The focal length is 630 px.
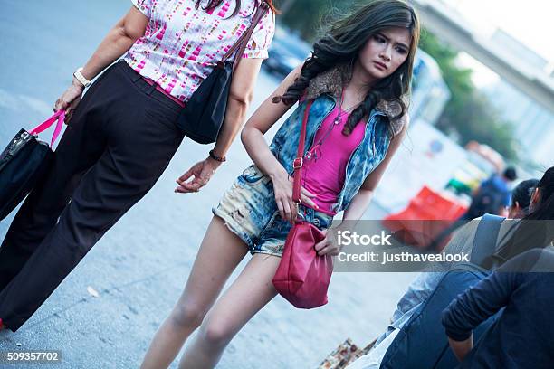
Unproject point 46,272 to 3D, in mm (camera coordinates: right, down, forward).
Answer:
(-988, 378, 2691)

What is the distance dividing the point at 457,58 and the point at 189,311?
66752 mm

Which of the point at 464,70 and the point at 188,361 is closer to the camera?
the point at 188,361

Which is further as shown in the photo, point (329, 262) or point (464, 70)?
point (464, 70)

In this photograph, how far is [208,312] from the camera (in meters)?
2.77

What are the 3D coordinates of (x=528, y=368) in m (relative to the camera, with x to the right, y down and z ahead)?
(0.73, 0.54, 1.82)

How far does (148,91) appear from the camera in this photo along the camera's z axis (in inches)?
106

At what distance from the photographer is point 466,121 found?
70.4m

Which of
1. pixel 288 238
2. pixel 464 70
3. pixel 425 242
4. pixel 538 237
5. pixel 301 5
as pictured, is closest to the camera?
pixel 538 237

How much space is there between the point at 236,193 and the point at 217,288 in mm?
431

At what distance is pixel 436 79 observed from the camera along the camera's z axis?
17.0 meters

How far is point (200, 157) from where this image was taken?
26.7 feet

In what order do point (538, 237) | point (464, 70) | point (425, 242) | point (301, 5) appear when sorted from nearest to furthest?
point (538, 237), point (425, 242), point (301, 5), point (464, 70)

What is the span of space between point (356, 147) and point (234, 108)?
24.8 inches

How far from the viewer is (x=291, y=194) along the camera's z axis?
2.63 m

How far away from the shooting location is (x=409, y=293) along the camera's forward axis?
2812 mm

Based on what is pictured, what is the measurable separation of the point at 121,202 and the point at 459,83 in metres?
66.5

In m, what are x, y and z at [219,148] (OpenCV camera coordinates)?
(-0.28, -0.17, 3.04)

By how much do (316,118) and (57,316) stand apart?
186 centimetres

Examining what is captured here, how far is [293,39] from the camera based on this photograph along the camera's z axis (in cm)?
2648

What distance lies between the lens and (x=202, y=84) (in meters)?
2.73

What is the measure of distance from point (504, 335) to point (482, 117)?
7422cm

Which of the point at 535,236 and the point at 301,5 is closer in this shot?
the point at 535,236
